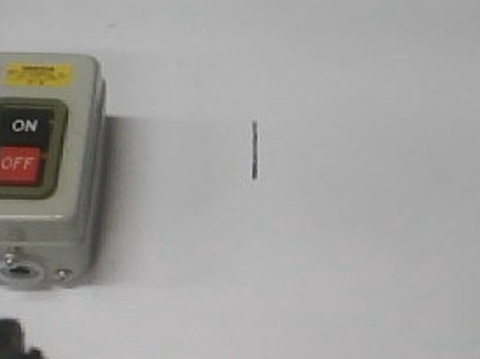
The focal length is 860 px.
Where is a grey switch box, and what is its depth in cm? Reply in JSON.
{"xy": [21, 198], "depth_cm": 34.6}
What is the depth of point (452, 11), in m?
0.51
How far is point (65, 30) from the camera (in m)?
0.48
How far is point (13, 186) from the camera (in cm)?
34.8
